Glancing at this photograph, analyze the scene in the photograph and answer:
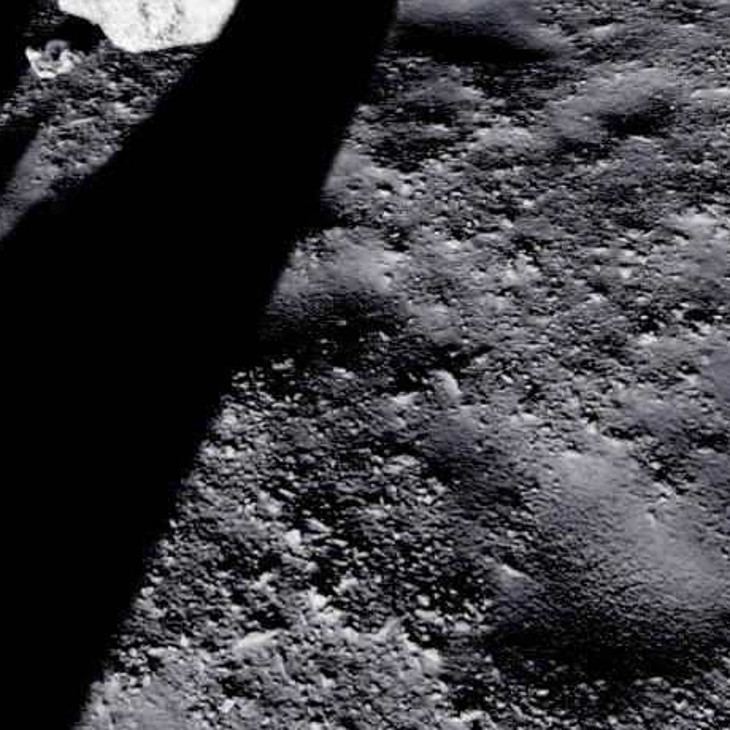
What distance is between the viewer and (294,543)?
258cm

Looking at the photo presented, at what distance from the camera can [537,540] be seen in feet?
7.86

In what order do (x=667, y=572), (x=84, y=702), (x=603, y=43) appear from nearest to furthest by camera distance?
(x=667, y=572), (x=84, y=702), (x=603, y=43)

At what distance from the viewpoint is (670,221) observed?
285 centimetres

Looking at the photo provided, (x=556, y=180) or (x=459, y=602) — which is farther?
(x=556, y=180)

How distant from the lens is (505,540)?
243cm

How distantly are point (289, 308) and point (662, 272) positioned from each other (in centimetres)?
219

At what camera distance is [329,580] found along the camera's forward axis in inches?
98.2

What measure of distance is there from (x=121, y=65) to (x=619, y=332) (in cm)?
467

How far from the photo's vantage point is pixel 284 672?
94.0 inches

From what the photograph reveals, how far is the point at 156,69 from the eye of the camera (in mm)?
4391

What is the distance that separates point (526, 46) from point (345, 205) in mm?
1951

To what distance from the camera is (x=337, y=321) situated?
10.1 feet

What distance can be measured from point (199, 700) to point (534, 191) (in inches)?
128

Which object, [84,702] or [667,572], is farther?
[84,702]

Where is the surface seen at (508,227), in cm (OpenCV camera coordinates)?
(91, -87, 308)

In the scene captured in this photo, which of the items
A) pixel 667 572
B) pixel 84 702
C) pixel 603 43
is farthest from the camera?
pixel 603 43

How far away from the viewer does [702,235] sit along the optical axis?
2768 millimetres

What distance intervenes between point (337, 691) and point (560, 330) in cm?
204

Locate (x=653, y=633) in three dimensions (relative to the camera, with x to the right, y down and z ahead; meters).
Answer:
(1.22, 1.13, 2.16)

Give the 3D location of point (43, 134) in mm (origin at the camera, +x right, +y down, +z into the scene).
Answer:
(-2611, -1900, 4198)

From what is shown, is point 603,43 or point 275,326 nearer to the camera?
point 275,326

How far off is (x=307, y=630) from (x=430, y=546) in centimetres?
67
